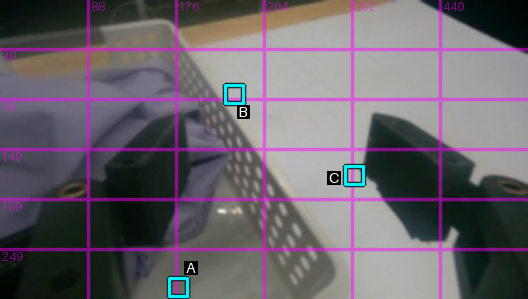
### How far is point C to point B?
Approximately 219 mm.

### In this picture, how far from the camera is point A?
Approximately 247 mm.

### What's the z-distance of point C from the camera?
Approximately 342 mm.

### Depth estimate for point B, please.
Approximately 430 mm.

